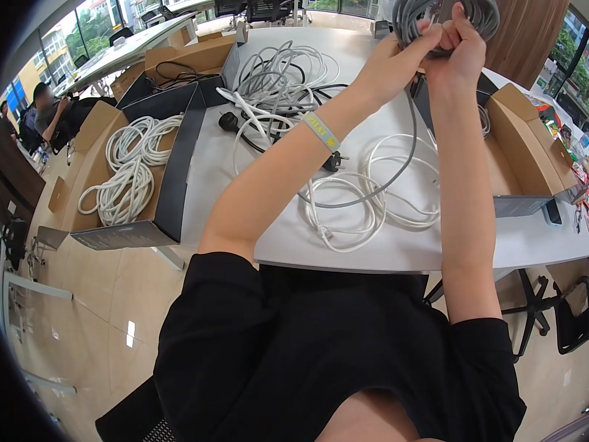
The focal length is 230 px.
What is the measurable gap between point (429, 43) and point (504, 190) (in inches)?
14.36

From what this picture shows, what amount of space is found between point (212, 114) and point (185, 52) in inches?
19.65

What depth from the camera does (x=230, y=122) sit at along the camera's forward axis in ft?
1.306

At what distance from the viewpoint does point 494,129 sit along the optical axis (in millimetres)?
366

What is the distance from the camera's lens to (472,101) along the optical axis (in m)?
0.149

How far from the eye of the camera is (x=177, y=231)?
314 mm

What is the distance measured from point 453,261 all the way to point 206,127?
499 mm

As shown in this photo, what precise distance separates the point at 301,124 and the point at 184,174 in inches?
9.74

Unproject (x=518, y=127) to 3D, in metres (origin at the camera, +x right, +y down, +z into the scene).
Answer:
(0.529, -0.219, 0.304)

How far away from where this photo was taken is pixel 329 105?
192 millimetres

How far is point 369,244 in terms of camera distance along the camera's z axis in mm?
308

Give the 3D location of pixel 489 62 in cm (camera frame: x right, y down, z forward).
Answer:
(142.2, -118.9, 88.3)

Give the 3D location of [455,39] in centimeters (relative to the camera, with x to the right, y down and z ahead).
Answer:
(15.8, -18.7, 12.9)

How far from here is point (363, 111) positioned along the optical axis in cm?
18.8

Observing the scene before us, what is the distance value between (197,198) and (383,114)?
15.17 inches

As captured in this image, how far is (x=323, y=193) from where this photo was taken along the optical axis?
0.340 m

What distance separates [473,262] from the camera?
0.206m
